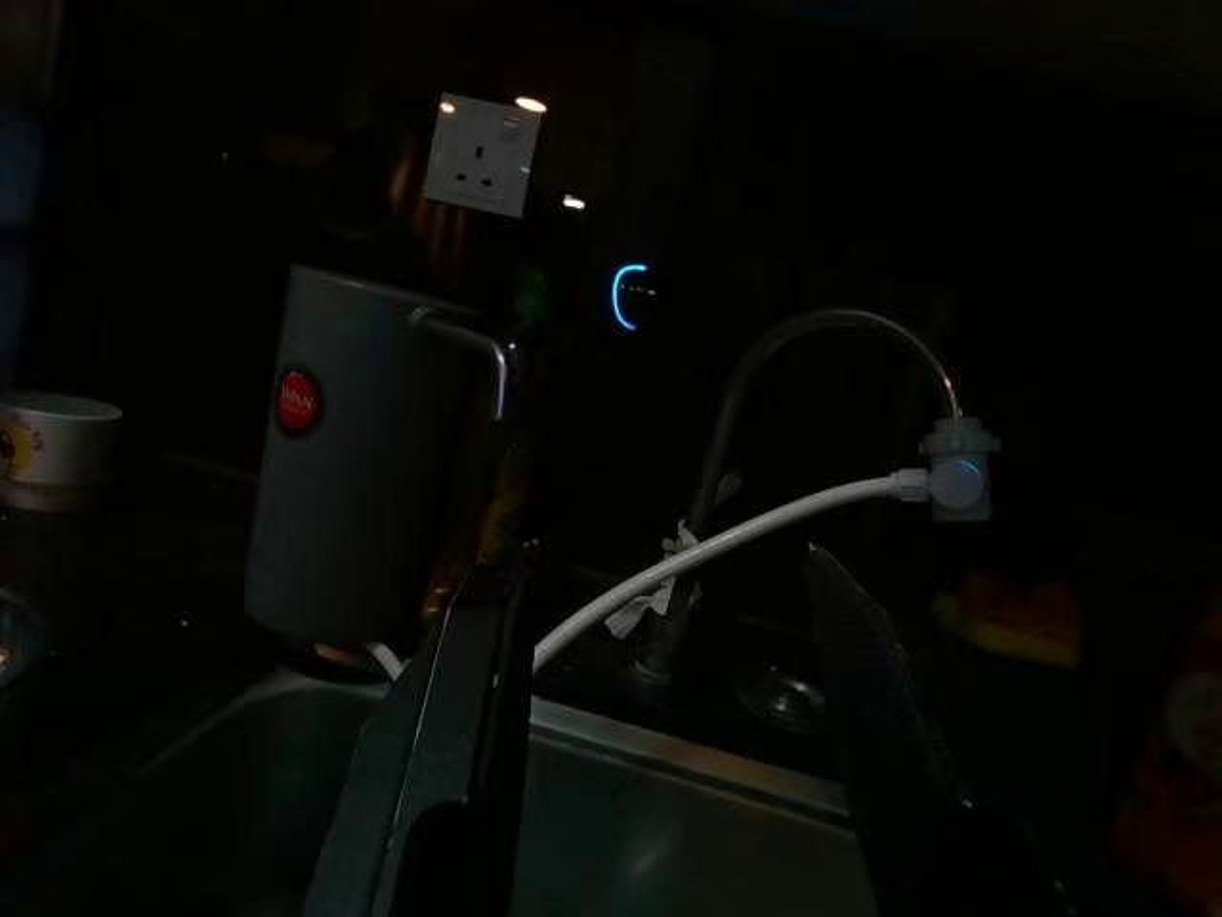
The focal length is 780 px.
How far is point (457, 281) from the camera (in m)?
0.622
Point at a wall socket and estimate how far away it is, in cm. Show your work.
Location: (482, 148)
Edges: (471, 208), (492, 101)
Span in the image = sqrt((492 - 471)^2 + (208 - 101)^2) = 109 px
True span: about 8.1 cm
Distance = focal length * true span / span in the image = 780 * 8.1 / 109 = 58.0 cm
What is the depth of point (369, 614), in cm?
52.4
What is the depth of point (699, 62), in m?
0.572
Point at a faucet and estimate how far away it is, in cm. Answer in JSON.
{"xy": [833, 319], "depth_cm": 49.6}
